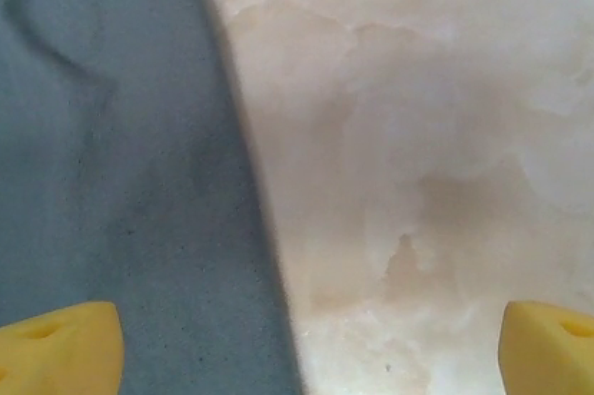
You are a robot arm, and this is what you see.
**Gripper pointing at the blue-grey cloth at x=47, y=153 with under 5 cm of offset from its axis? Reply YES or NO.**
NO.

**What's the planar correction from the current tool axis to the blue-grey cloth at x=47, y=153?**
Left by 8.8 cm; down by 2.1 cm.

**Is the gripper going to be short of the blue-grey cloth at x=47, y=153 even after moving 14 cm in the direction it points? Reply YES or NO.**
NO.

